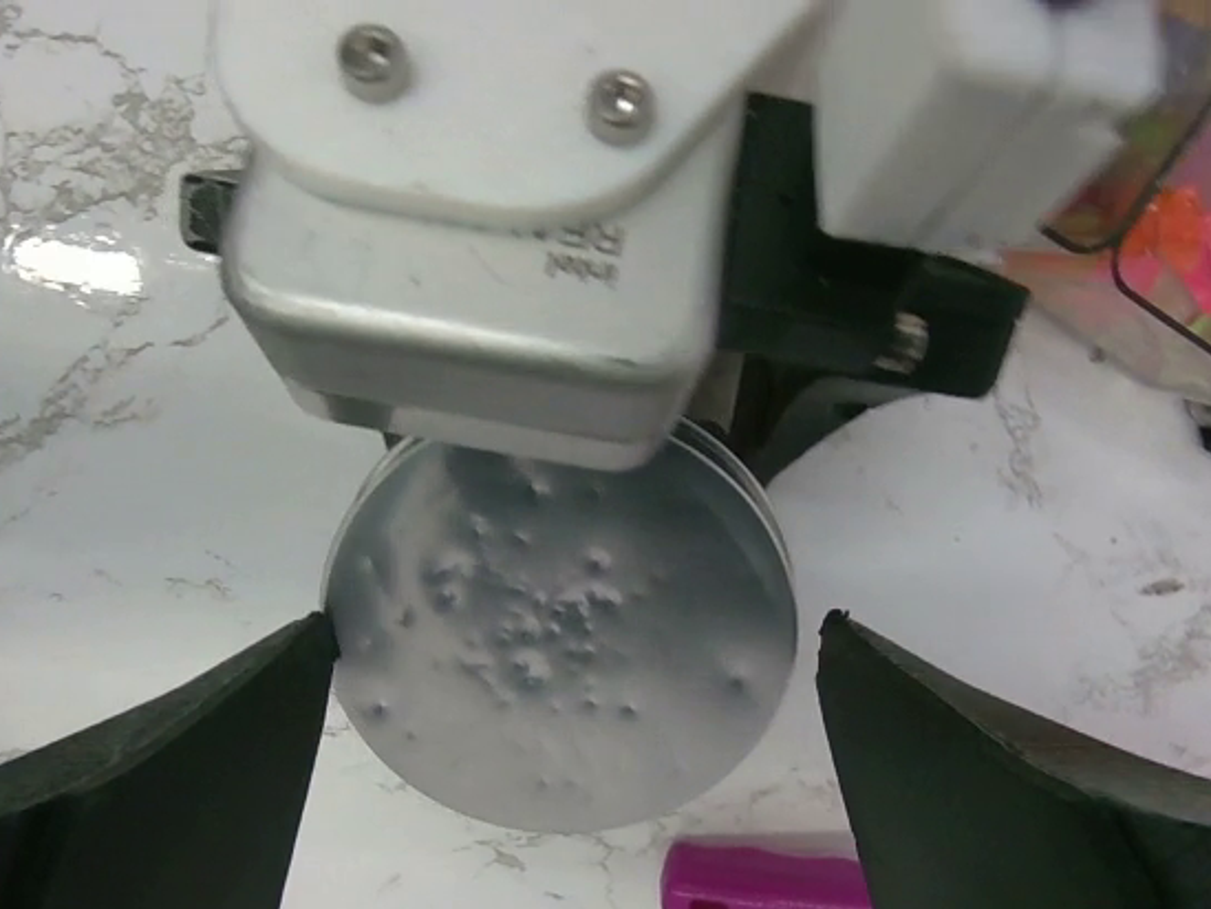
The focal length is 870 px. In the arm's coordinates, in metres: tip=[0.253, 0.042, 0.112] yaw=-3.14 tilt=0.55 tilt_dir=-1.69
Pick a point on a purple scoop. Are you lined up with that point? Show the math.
Purple scoop: at (733, 892)
Spot straight below the gripper: (568, 646)
Gap right in the picture ≈ 0.056 m
Gap up in the picture ≈ -0.125 m
Picture right, in the arm's axes = (cos(yaw), sin(yaw)) = (cos(-3.14), sin(-3.14)) = (-1.000, -0.002)
Picture up, in the arm's axes = (-sin(yaw), cos(yaw)) = (0.002, -1.000)
Move = gap right · picture right + gap up · picture up = 0.056 · (-1.000, -0.002) + (-0.125) · (0.002, -1.000) = (-0.056, 0.125) m
Target = tip + move = (0.253, 0.042) + (-0.056, 0.125) = (0.197, 0.167) m
Length of the move = √((-0.056)² + 0.125²) = 0.137 m
Lined up (within 0.02 m)? 0.137 ≥ 0.02, so no
